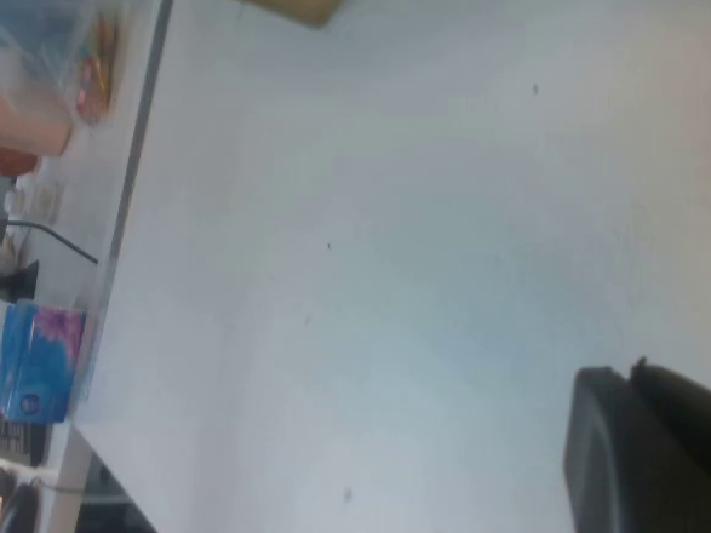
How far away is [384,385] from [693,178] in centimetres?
18.6

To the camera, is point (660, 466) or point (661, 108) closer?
point (660, 466)

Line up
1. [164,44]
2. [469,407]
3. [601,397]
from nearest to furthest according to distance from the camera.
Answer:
[601,397] < [469,407] < [164,44]

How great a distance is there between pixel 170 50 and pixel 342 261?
434mm

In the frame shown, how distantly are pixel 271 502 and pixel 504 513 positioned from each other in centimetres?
19.1

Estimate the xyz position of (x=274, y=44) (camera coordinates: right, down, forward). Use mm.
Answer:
(-63, -173, 575)

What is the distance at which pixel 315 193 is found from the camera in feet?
1.596

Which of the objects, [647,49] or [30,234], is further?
[30,234]

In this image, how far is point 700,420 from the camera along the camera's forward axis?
0.312 feet

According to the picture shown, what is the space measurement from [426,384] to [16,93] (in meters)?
0.819

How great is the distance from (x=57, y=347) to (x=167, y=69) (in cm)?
32.9

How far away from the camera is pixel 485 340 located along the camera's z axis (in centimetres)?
34.3

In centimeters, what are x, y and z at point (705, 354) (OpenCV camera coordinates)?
(12.3, 3.1, 26.1)

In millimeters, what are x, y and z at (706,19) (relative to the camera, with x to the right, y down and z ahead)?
(135, -95, 289)

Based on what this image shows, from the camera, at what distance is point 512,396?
32.3 cm

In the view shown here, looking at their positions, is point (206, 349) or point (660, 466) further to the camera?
point (206, 349)

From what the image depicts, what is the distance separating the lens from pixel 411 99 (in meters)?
0.425

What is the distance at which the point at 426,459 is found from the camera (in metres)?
0.358

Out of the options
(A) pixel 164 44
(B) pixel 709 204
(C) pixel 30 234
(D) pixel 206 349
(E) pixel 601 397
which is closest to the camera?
(E) pixel 601 397

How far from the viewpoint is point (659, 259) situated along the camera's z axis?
28.2 cm

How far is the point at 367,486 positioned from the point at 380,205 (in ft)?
0.519

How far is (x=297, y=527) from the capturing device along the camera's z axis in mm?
434

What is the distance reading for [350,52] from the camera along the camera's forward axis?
486mm
